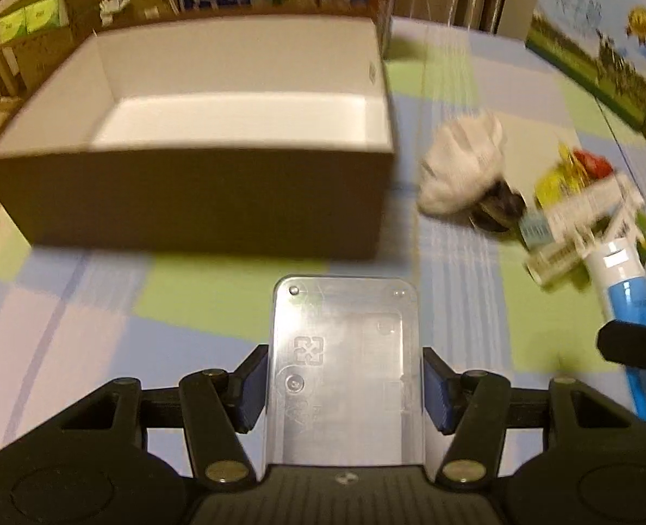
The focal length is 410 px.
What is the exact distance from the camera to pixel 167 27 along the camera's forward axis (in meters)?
0.380

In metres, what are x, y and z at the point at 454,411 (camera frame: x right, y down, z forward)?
(0.034, 0.040, 0.098)

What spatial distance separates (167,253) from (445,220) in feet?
0.808

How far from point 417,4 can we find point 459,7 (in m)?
0.187

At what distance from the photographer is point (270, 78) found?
442 mm

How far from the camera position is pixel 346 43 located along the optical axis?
40.0 centimetres

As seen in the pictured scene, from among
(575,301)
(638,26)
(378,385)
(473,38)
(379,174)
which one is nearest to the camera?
(378,385)

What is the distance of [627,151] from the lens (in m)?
0.436

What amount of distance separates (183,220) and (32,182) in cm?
13.4

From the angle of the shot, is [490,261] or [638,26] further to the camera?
[638,26]

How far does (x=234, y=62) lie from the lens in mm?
423

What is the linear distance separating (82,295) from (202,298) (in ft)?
0.366

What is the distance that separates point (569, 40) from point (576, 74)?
6.1 cm

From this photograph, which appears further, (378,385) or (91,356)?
(91,356)

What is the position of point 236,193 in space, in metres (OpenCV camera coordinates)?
(-0.059, -0.046, 0.266)

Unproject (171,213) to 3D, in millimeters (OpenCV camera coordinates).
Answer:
(-113, -36, 285)

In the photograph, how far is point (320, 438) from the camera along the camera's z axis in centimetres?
11.8

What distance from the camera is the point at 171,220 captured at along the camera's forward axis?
291 mm

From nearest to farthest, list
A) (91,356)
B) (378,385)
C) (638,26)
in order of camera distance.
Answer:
(378,385)
(91,356)
(638,26)

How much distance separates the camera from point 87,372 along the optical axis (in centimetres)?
26.0

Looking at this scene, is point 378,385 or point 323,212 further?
point 323,212

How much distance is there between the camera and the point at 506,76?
1.730 ft

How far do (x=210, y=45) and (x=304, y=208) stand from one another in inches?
10.78
